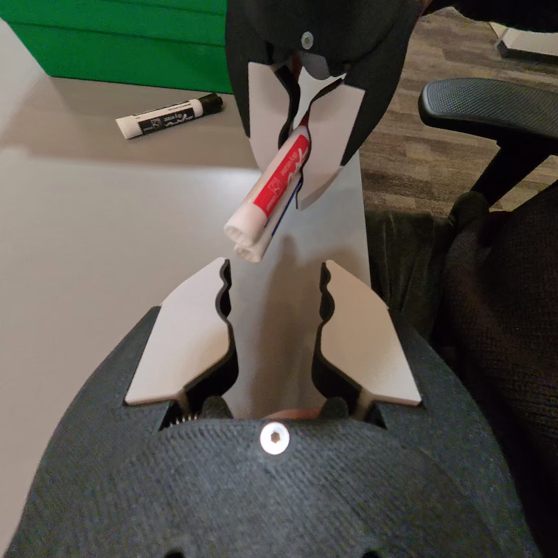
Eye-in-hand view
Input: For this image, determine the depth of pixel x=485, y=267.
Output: Somewhere near 9.9 inches.
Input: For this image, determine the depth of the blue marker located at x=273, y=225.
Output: Somewhere near 5.8 inches.
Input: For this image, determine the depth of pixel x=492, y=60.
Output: Somewhere near 77.2 inches.
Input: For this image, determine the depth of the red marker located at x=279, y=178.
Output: Somewhere near 5.5 inches.
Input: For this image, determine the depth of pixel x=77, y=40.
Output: Somewhere near 10.1 inches.
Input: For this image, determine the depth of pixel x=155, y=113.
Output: Somewhere near 10.2 inches.
